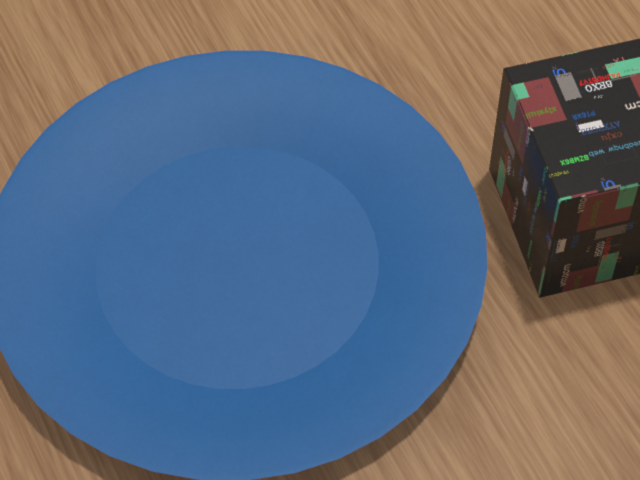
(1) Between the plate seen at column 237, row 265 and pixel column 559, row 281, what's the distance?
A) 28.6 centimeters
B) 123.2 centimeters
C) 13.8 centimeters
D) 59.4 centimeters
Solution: C) 13.8 centimeters
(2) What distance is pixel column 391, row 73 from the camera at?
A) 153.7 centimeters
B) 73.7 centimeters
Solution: B) 73.7 centimeters
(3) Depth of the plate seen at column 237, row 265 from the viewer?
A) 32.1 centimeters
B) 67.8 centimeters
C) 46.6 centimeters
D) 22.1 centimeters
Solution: B) 67.8 centimeters
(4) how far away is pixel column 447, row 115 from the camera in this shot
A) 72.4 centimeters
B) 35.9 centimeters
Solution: A) 72.4 centimeters
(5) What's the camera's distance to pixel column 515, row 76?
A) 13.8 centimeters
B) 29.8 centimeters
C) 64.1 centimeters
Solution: C) 64.1 centimeters
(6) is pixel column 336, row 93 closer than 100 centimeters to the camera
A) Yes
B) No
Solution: A) Yes
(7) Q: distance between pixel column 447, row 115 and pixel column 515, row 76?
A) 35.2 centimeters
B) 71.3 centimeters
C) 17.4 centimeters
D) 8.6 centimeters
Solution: D) 8.6 centimeters
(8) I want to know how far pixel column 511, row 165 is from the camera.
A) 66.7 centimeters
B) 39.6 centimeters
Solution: A) 66.7 centimeters
